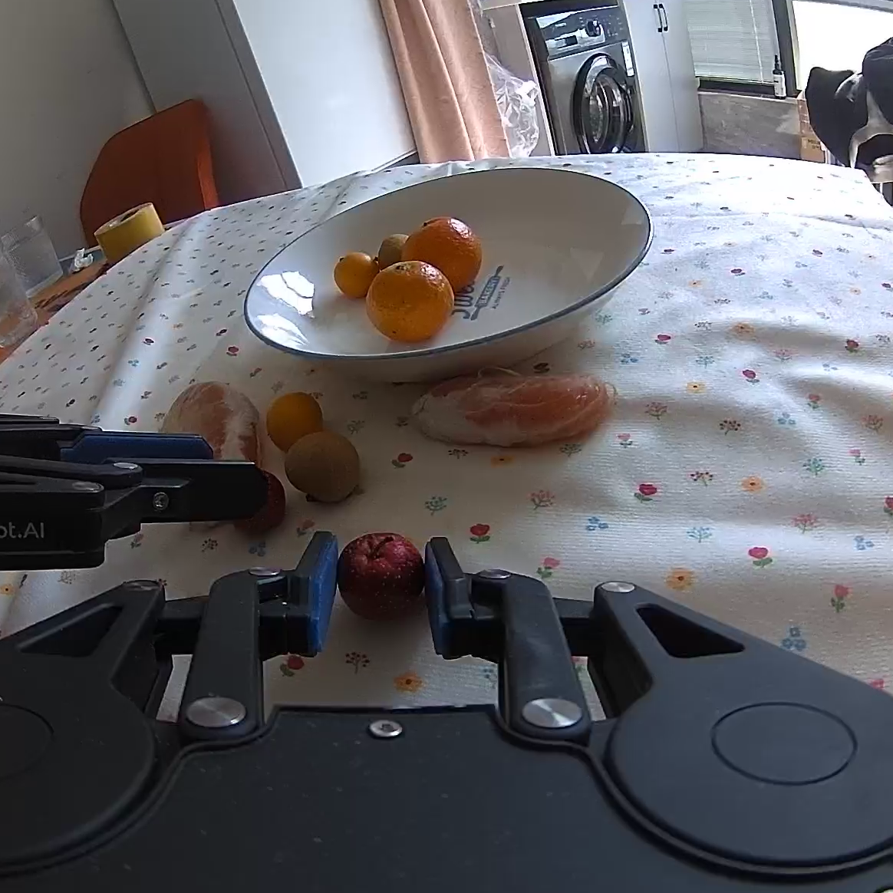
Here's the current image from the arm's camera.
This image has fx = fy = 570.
Filling the blank in 'the yellow tape roll is to the ___ of the small red fruit @ (378, 566)', which word makes it true, right or left? Format: JSON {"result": "left"}
With a depth crop keeping only points farther than some threshold, which of the small red fruit @ (378, 566) or the kiwi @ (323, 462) could be kept while the other is removed? Format: JSON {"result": "the kiwi"}
If the small red fruit @ (378, 566) were pushed sideways until it fit snugly against the yellow tape roll, which way would it travel in the photo, right or left? Format: JSON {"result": "left"}
If this photo were rotated 180 degrees, which would then sit nearer the top edge, the yellow tape roll or the small red fruit @ (378, 566)? Format: JSON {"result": "the small red fruit"}
To bring the camera into contact with one of the yellow tape roll or the kiwi, which needs more travel? Format: JSON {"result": "the yellow tape roll"}
